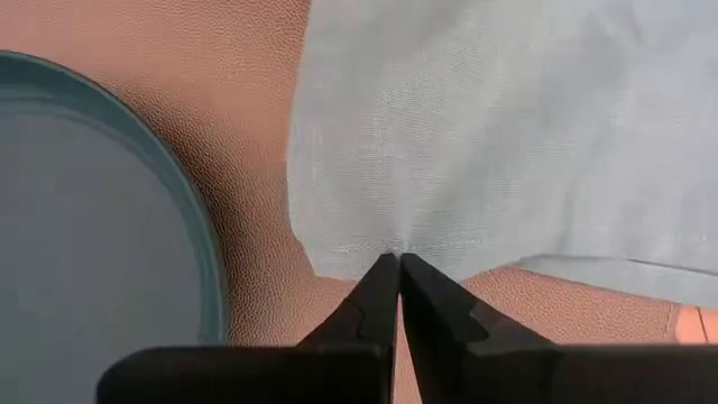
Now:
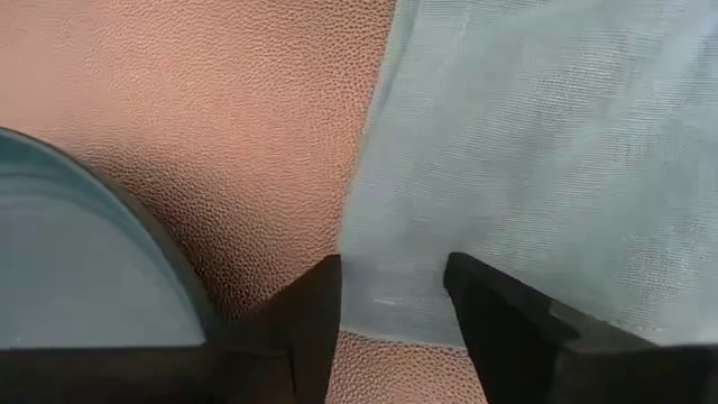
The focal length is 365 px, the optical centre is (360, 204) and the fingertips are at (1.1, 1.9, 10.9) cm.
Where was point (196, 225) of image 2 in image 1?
[197, 150]
